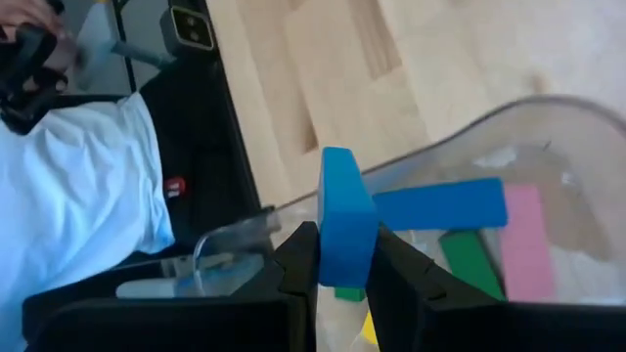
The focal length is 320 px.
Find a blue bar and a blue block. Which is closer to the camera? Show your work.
Blue bar: pixel (442, 206), depth ~ 21.1 cm
Blue block: pixel (344, 210), depth ~ 8.4 cm
Comparison: 8.4 < 21.1
Closer: blue block
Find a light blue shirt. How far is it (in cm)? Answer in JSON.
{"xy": [78, 196], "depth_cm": 63.5}
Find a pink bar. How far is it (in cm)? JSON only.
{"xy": [528, 244], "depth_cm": 19.1}
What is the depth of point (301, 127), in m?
0.31
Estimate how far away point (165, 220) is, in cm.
70.9
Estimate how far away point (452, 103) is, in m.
0.23
